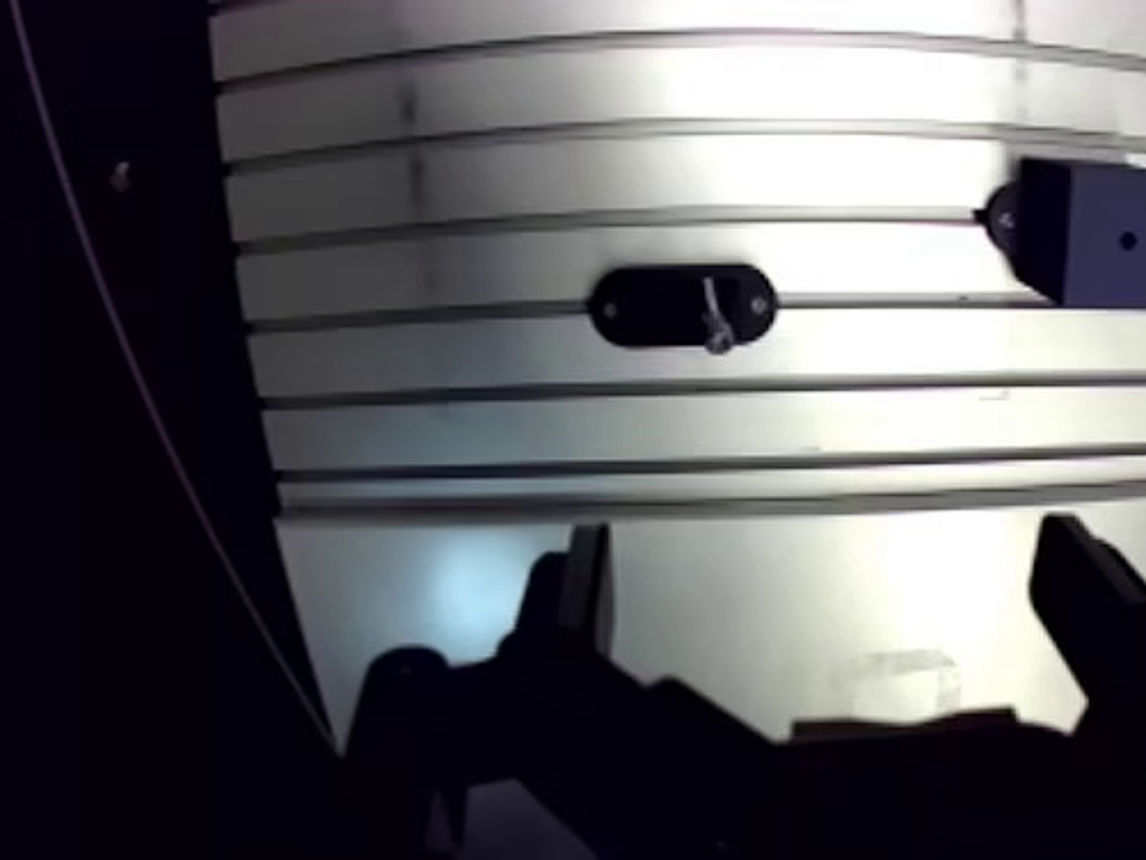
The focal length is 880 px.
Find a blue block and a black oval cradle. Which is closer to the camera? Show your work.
Blue block: at (1101, 227), depth ≈ 40.6 cm
Black oval cradle: at (632, 309), depth ≈ 48.1 cm
Compare the depths: 40.6 < 48.1
Closer: blue block
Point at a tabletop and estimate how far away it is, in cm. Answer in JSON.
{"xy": [852, 435], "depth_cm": 52.5}
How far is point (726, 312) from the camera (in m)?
0.481
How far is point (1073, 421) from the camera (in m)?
0.522
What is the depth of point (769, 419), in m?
0.521
